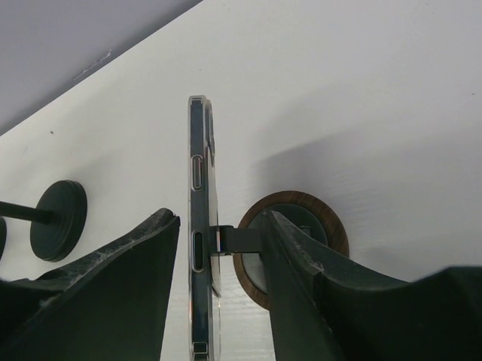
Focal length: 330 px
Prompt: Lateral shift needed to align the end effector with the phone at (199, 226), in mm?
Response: 9 millimeters to the left

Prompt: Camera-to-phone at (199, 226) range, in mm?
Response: 156 millimeters

